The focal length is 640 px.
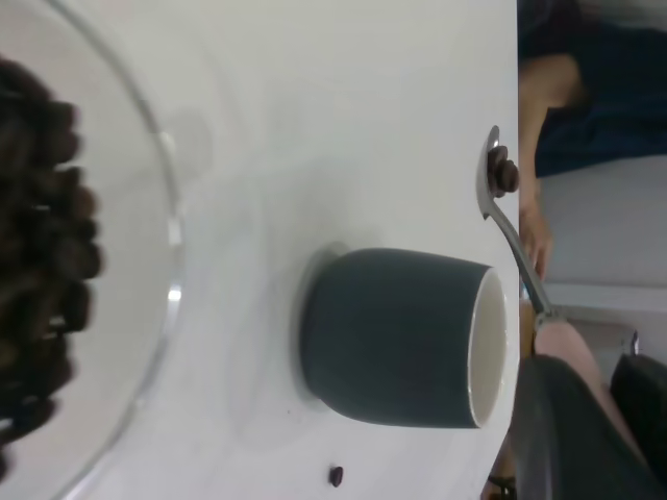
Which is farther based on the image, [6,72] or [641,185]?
[641,185]

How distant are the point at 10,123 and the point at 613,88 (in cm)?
120.9

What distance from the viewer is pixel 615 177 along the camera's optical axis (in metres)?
1.50

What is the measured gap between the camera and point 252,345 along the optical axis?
0.961 feet

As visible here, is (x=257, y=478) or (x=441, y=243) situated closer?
(x=257, y=478)

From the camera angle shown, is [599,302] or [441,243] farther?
[599,302]

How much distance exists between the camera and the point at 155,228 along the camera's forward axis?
0.23 meters

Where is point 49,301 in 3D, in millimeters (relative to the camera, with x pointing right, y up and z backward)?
(-52, -8, -116)

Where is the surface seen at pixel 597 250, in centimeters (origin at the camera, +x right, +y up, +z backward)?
(63.7, 1.8, -159.5)

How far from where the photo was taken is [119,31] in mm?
217

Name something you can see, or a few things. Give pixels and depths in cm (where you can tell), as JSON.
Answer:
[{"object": "grey cup", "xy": [396, 339], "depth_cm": 29.9}, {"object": "spoon bowl", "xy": [484, 185]}]

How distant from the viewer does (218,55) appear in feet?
0.87

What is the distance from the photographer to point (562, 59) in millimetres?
1139

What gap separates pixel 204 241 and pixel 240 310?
40 mm

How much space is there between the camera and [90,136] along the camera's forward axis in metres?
0.21

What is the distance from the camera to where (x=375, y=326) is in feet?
1.00

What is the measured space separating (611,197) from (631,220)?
0.07 m

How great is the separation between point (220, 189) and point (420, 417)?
145mm
